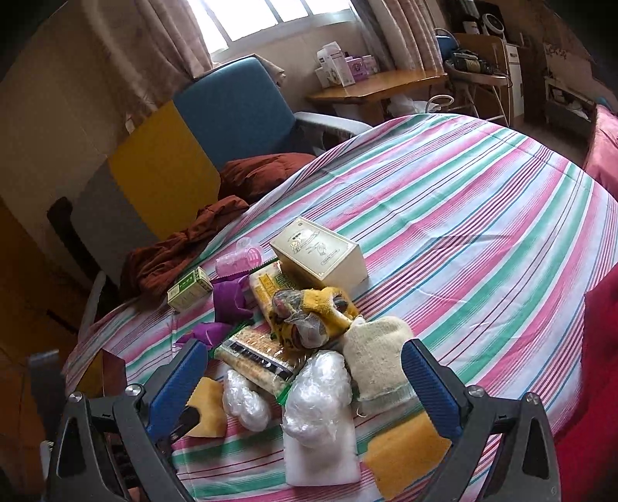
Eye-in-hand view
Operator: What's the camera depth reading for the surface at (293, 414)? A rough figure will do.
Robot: About 14 centimetres
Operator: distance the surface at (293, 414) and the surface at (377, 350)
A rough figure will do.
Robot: About 7 centimetres
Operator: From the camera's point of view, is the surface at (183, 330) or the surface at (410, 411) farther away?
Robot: The surface at (183, 330)
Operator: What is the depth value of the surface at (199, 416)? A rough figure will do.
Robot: About 16 centimetres
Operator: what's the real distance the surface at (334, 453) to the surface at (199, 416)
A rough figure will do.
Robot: About 12 centimetres
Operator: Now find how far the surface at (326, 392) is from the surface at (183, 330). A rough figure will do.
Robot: About 26 centimetres
